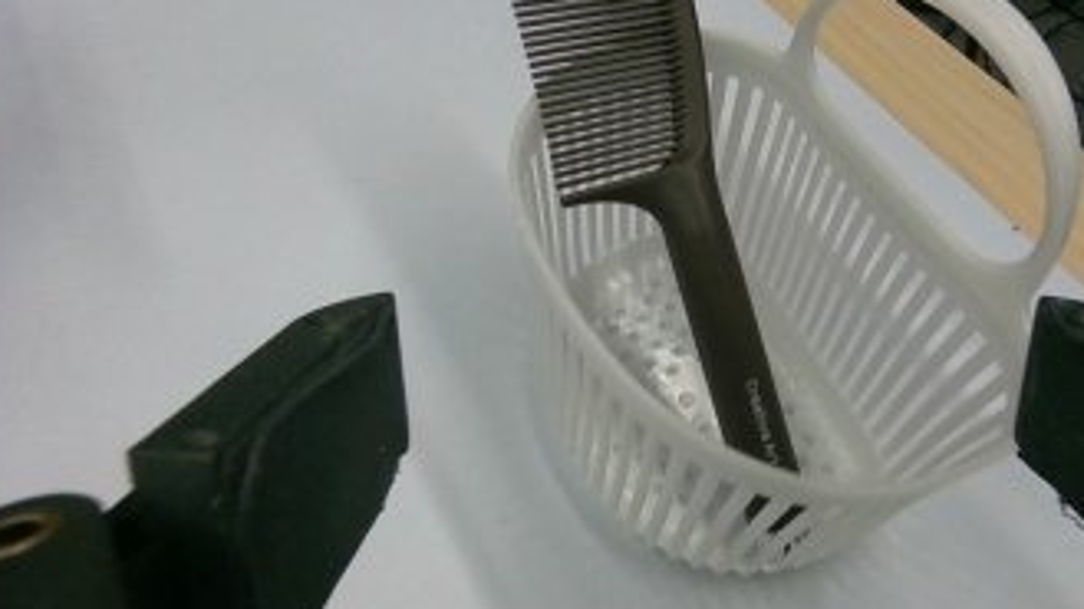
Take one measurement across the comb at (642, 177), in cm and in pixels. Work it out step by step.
True size ~ 3.5 cm
Edges: (562, 199), (714, 158)
Size in the image = sqrt((714 - 562)**2 + (199 - 158)**2) = 157 px
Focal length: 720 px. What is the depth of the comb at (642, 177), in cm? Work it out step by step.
Depth = focal length * true size / size in the image = 720 * 3.5 / 157 = 16.1 cm
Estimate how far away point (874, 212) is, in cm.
19.7
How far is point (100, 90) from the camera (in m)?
0.305
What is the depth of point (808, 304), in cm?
23.4
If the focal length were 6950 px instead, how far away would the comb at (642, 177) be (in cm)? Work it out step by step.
Depth = focal length * true size / size in the image = 6950 * 3.5 / 157 = 154.9 cm
